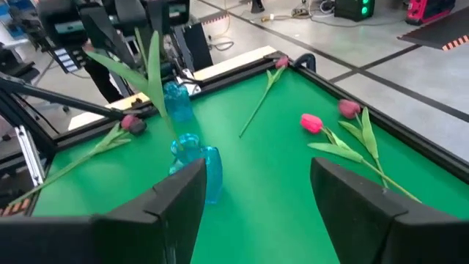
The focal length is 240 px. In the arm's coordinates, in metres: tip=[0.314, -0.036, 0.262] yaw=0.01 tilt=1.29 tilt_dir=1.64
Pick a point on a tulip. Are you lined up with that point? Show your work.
Tulip: at (149, 70)
Where the gripper would land if it went straight down: below the image
Offset right in the image ≈ -0.128 m
Offset up in the image ≈ 0.224 m
Image right, in the arm's axes = (cos(yaw), sin(yaw)) = (cos(0.01), sin(0.01)) = (1.000, 0.010)
Image up, in the arm's axes = (-sin(yaw), cos(yaw)) = (-0.010, 1.000)
Move = offset right × image right + offset up × image up = -0.128 × (1.000, 0.010) + 0.224 × (-0.010, 1.000) = (-0.130, 0.223) m
Target = tip + move = (0.314, -0.036) + (-0.130, 0.223) = (0.184, 0.187) m
Distance to move = √((-0.130)² + 0.223²) = 0.258 m
Lined up (within 0.02 m)? 0.258 ≥ 0.02, so no
